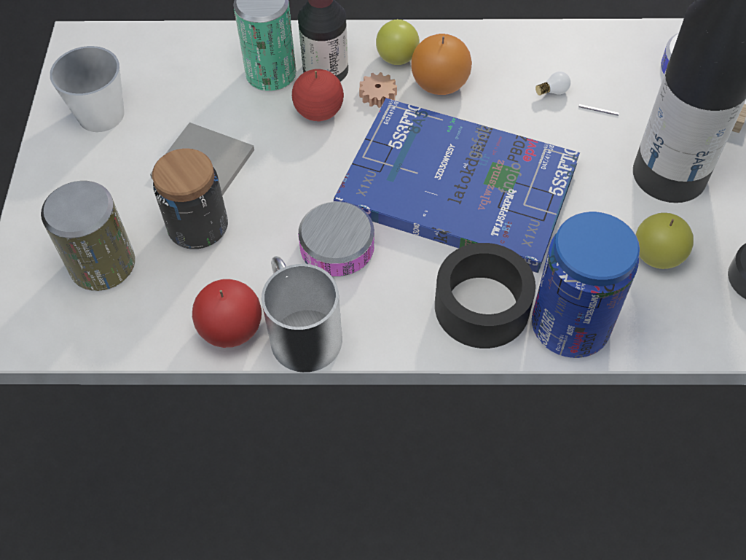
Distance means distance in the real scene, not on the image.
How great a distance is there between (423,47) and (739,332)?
0.50 meters

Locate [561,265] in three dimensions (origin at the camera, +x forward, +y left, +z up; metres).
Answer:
(0.870, -0.177, 0.013)

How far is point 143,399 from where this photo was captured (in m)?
1.76

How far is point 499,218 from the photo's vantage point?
105.3 centimetres

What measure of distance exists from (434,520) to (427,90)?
2.638ft

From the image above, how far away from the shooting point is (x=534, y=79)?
1199mm

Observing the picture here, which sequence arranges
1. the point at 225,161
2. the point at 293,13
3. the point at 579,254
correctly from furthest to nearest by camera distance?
the point at 293,13
the point at 225,161
the point at 579,254

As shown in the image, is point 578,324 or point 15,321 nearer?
point 578,324

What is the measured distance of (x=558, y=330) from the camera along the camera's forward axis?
939mm

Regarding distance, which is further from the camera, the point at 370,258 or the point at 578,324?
the point at 370,258

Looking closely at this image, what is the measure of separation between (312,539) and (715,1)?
1.10 meters

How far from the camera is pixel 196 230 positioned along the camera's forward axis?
3.358ft

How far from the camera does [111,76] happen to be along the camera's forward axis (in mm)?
1153

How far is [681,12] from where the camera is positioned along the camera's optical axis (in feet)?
7.61

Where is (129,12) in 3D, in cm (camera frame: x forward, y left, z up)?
(234.3, 61.5, 67.4)

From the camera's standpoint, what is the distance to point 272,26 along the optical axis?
110.2 cm

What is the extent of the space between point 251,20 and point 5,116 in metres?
1.28
